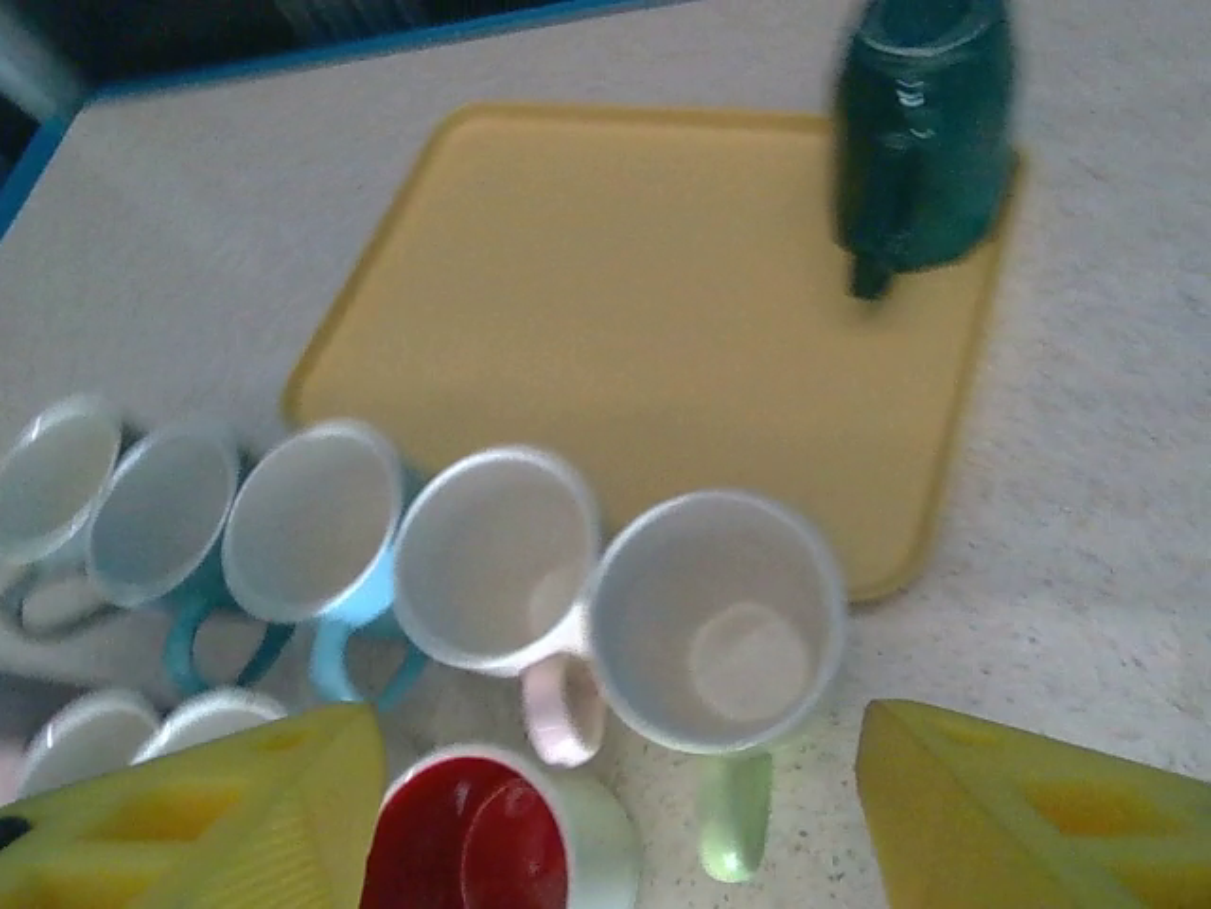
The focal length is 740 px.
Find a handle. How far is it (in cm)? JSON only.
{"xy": [561, 699], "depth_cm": 25.2}
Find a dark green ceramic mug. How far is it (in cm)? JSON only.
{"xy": [928, 71], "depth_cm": 28.5}
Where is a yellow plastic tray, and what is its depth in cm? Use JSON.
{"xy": [602, 285], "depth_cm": 43.0}
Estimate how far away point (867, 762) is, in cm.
9.2
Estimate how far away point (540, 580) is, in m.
0.366
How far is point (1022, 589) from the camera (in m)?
0.301
